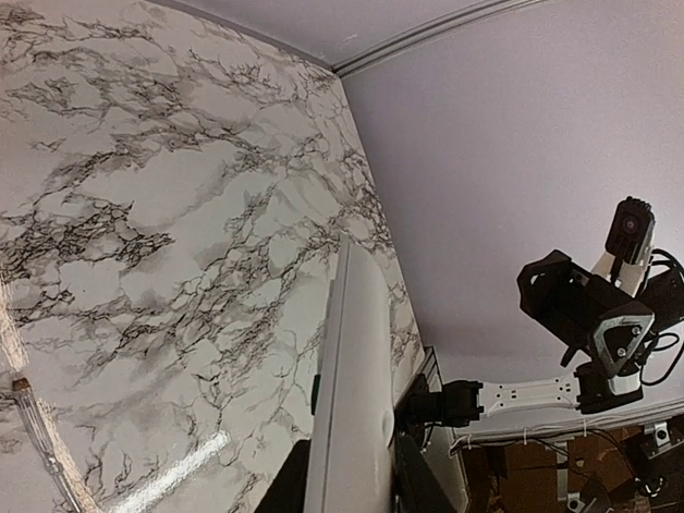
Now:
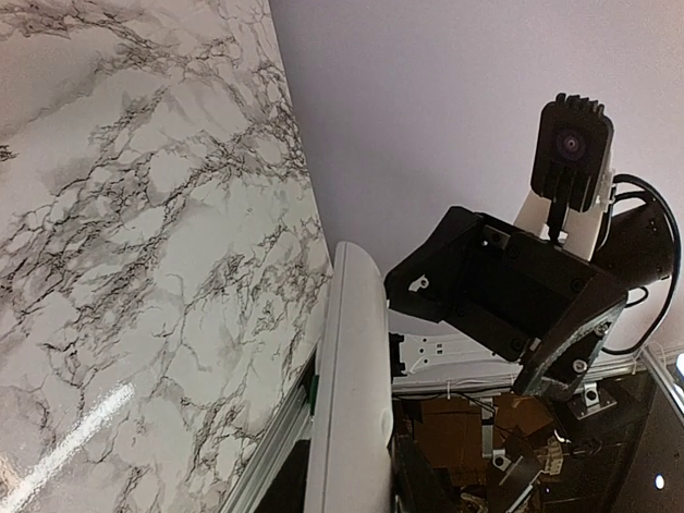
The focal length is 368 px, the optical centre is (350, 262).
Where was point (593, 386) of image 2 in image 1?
[663, 425]
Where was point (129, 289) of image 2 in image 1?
[256, 339]
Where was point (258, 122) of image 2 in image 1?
[348, 205]
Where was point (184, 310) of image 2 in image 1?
[297, 358]
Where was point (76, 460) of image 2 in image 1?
[211, 461]
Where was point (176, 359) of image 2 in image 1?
[290, 395]
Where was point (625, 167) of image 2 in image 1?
[673, 210]
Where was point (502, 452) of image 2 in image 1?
[577, 495]
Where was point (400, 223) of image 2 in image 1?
[475, 285]
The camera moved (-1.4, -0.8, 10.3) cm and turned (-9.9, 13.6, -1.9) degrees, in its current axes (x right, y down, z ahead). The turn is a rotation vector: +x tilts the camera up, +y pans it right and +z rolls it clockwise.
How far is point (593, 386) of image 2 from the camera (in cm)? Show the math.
Same point in image 1: (663, 425)
Lens distortion: too large to triangulate
Estimated depth ≈ 75.8 cm
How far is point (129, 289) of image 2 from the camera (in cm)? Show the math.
Same point in image 1: (256, 339)
Lens distortion: too large to triangulate
Estimated depth ≈ 27.5 cm
